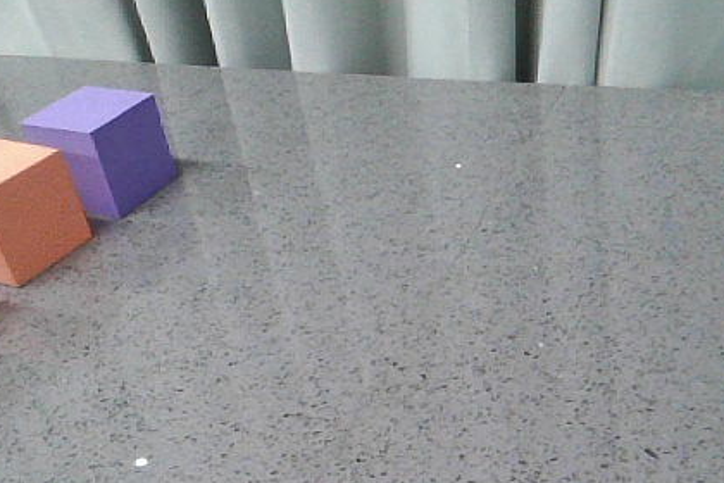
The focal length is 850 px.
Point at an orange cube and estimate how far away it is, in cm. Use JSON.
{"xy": [4, 206], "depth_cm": 46.9}
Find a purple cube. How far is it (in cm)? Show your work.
Position in the image: (107, 130)
Edges: (72, 93), (149, 197)
Apparent size = sqrt((149 - 72)**2 + (197 - 93)**2) = 129 px
Physical size ~ 8.2 cm
Depth = focal length * physical size / apparent size = 850 * 8.2 / 129 = 54.0 cm
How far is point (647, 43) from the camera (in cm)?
59.3
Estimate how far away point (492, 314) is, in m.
0.421
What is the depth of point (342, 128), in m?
0.614
